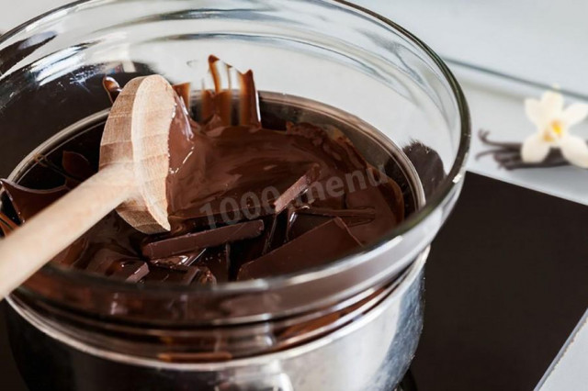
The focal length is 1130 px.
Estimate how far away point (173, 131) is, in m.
0.523
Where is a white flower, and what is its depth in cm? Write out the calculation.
Position in the image: (555, 129)
Edges: (543, 94), (572, 163)
Apparent size = √((572 - 543)² + (163 - 94)²) = 75 px
Physical size ≈ 4.8 cm
Distance from the camera = focal length · physical size / apparent size = 1130 · 4.8 / 75 = 72.3 cm
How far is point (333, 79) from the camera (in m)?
0.568
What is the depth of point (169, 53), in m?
0.569
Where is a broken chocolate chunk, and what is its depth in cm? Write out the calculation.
Position in the image: (303, 251)
Edges: (237, 277), (351, 234)
Apparent size = √((351 - 237)² + (277 - 234)²) = 122 px
Physical size ≈ 5.0 cm
Distance from the camera = focal length · physical size / apparent size = 1130 · 5.0 / 122 = 46.3 cm
